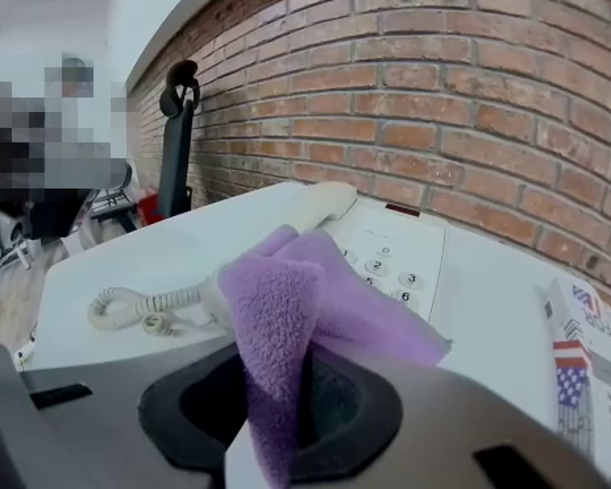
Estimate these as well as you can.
z offset the point at (264, 117) from the point at (444, 161) (centimeters): 20
camera distance difference the point at (149, 210) vs the point at (249, 226) (centimeters): 87
which nearer the point at (173, 253) vs the point at (156, 116): point at (173, 253)
